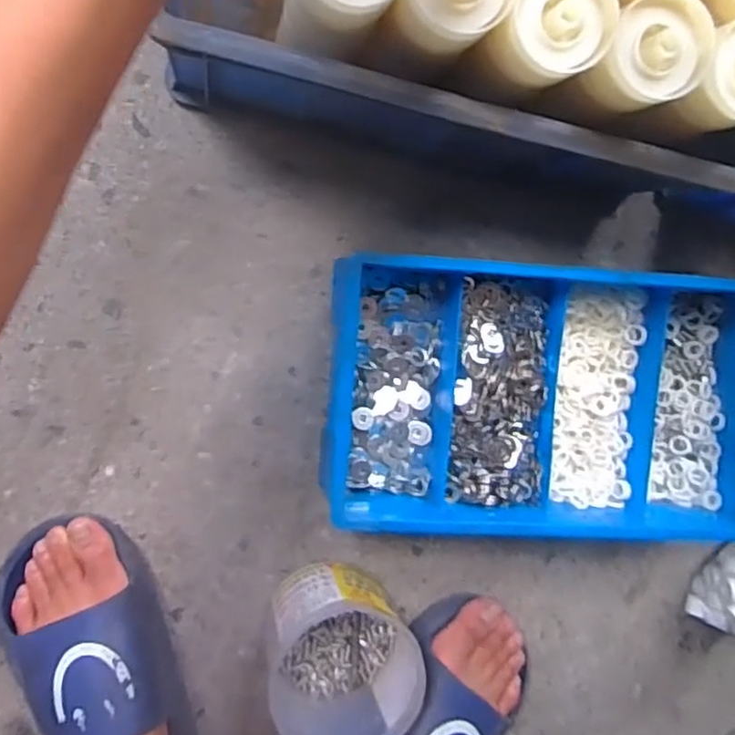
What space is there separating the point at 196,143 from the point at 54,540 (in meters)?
0.326

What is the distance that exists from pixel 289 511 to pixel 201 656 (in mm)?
149

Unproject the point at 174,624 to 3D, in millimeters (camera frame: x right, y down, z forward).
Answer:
(-163, 212, 540)

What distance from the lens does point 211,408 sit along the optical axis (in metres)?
0.522

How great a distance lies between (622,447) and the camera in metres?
0.564

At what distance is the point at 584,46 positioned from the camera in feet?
1.230

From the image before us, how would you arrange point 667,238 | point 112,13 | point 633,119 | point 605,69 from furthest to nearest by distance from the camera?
1. point 667,238
2. point 633,119
3. point 605,69
4. point 112,13

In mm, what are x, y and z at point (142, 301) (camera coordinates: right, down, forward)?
(-182, -54, 501)

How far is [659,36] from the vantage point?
379mm

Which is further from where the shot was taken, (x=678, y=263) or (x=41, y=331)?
(x=678, y=263)

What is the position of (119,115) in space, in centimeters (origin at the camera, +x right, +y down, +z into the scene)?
(-19.3, -19.6, 47.2)

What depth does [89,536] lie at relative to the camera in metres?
0.484

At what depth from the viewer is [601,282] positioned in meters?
0.534

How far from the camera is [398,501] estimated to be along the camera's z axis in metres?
0.528

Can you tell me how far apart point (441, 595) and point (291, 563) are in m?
0.135

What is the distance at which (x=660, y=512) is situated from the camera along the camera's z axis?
58.7 cm

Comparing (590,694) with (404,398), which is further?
(590,694)

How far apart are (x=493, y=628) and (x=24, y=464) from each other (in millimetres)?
407

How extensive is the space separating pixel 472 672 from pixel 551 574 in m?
0.110

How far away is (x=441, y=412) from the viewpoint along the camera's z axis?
1.719ft

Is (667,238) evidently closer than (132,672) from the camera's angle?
No

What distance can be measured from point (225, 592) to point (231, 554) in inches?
1.24

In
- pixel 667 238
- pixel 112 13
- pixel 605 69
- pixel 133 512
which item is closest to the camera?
pixel 112 13
